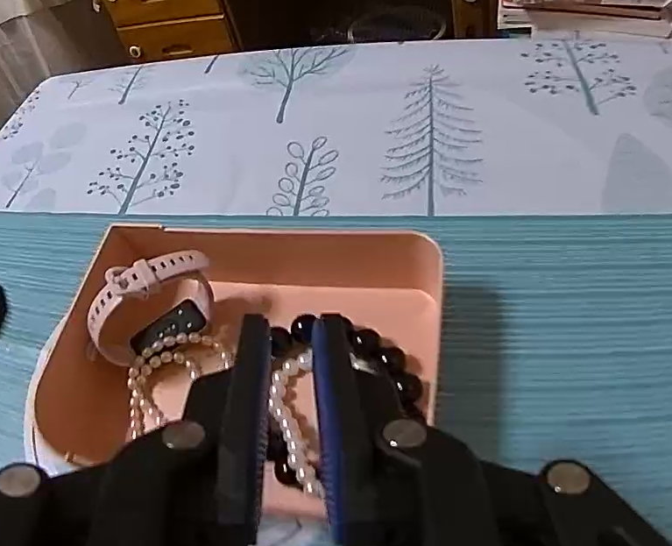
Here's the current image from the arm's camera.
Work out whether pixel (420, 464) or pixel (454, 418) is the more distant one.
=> Pixel (454, 418)
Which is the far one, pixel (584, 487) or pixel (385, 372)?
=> Pixel (385, 372)
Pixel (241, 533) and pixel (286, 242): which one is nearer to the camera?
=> Pixel (241, 533)
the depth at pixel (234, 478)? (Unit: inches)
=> 3.1 inches
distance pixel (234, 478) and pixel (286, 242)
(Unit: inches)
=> 7.3 inches
